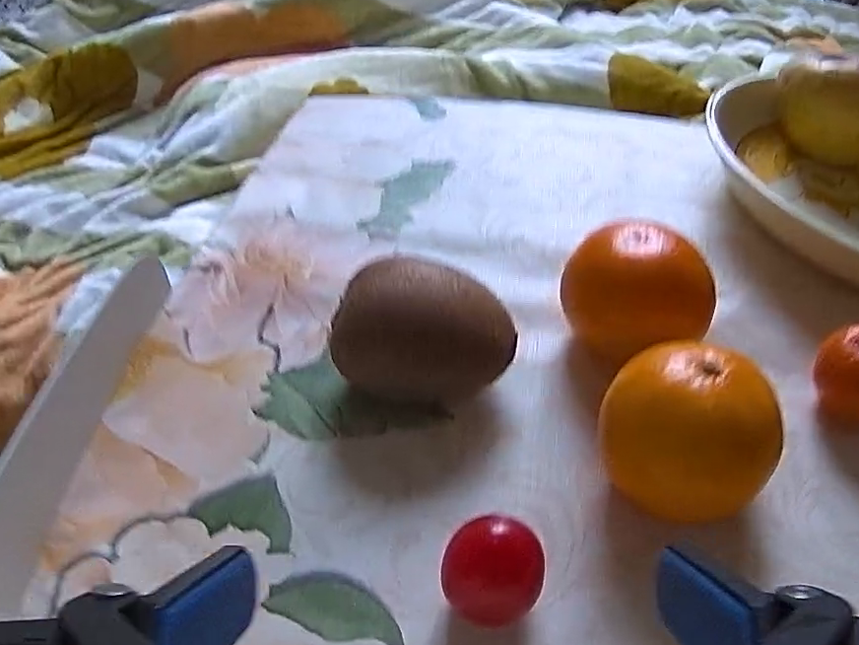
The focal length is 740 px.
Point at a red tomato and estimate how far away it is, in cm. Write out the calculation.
Pixel: (491, 568)
Endpoints: (493, 514), (493, 627)
Apparent size = 627 - 514 = 113 px
Physical size ≈ 3.1 cm
Depth = focal length * physical size / apparent size = 740 * 3.1 / 113 = 20.3 cm
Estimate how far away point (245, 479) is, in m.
0.235
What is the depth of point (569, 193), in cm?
34.2
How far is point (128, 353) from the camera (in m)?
0.258
